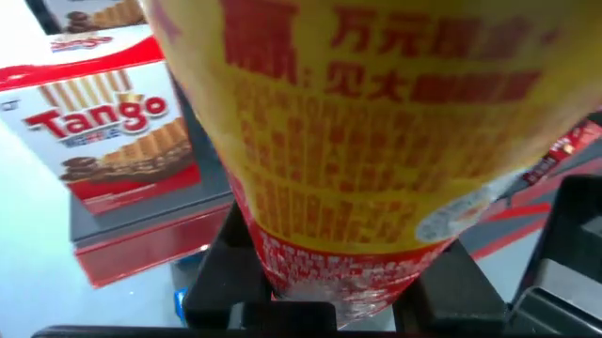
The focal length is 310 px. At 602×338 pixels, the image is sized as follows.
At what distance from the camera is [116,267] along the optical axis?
26.7 centimetres

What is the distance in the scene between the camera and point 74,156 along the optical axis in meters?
0.22

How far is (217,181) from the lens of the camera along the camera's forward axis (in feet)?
0.97

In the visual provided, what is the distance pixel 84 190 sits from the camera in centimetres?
24.0
